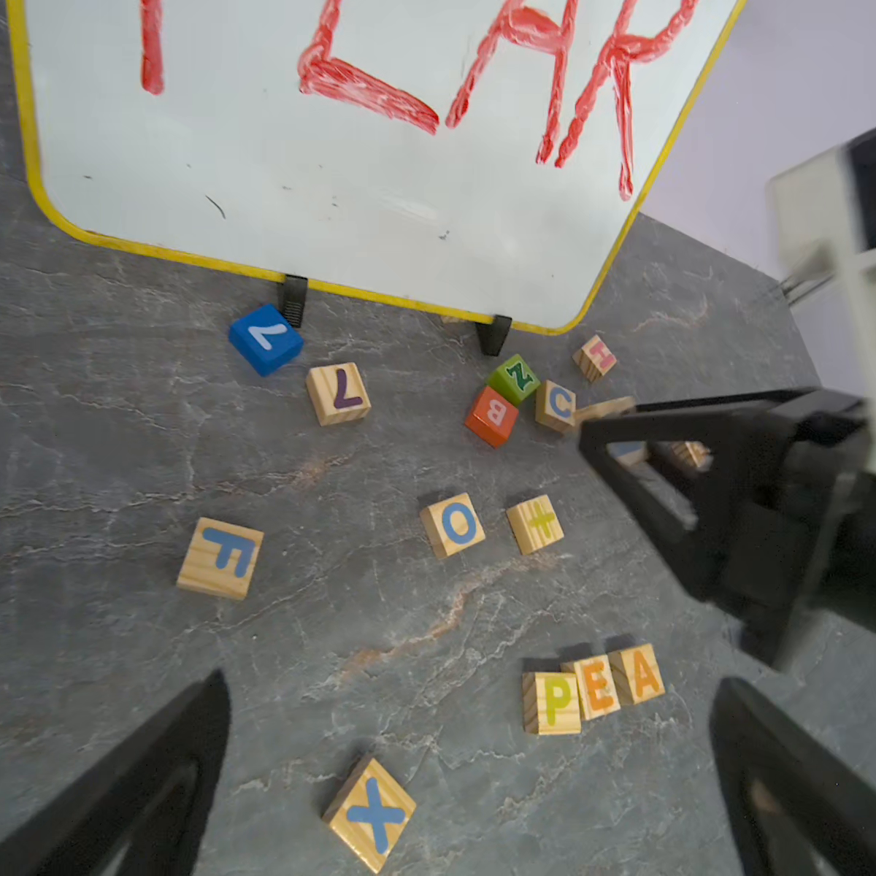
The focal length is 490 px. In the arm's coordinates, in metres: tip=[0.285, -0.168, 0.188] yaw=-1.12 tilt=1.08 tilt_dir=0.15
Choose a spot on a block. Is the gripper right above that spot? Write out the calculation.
Block: at (369, 813)
Spot straight below the gripper: (268, 728)
Gap right in the image: about 0.047 m
Gap up in the image: about -0.032 m
Image right, in the arm's axes = (cos(yaw), sin(yaw)) = (cos(-1.12), sin(-1.12)) = (0.436, -0.900)
Image up, in the arm's axes = (-sin(yaw), cos(yaw)) = (0.900, 0.436)
Move = gap right * image right + gap up * image up = 0.047 * (0.436, -0.900) + (-0.032) * (0.900, 0.436) = (-0.008, -0.056) m
Target = tip + move = (0.285, -0.168) + (-0.008, -0.056) = (0.277, -0.224) m
Length of the move = sqrt((-0.008)^2 + (-0.056)^2) = 0.057 m
Lined up (within 0.02 m)? 0.057 >= 0.02, so no
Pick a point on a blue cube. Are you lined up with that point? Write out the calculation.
Blue cube: at (266, 339)
Spot straight below the gripper: (268, 728)
Gap right in the image: about -0.040 m
Gap up in the image: about 0.187 m
Image right, in the arm's axes = (cos(yaw), sin(yaw)) = (cos(-1.12), sin(-1.12)) = (0.436, -0.900)
Image up, in the arm's axes = (-sin(yaw), cos(yaw)) = (0.900, 0.436)
Move = gap right * image right + gap up * image up = -0.040 * (0.436, -0.900) + 0.187 * (0.900, 0.436) = (0.151, 0.118) m
Target = tip + move = (0.285, -0.168) + (0.151, 0.118) = (0.436, -0.050) m
Length of the move = sqrt(0.151^2 + 0.118^2) = 0.192 m
Lined up (within 0.02 m)? 0.192 >= 0.02, so no
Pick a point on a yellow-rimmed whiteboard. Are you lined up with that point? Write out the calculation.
Yellow-rimmed whiteboard: at (325, 141)
Spot straight below the gripper: (268, 728)
Gap right in the image: about -0.037 m, after correcting for the viewing angle (in raw pixels, the point is right of the landing spot)
Gap up in the image: about 0.260 m
Image right, in the arm's axes = (cos(yaw), sin(yaw)) = (cos(-1.12), sin(-1.12)) = (0.436, -0.900)
Image up, in the arm's axes = (-sin(yaw), cos(yaw)) = (0.900, 0.436)
Move = gap right * image right + gap up * image up = -0.037 * (0.436, -0.900) + 0.260 * (0.900, 0.436) = (0.218, 0.147) m
Target = tip + move = (0.285, -0.168) + (0.218, 0.147) = (0.503, -0.021) m
Length of the move = sqrt(0.218^2 + 0.147^2) = 0.263 m
Lined up (within 0.02 m)? 0.263 >= 0.02, so no
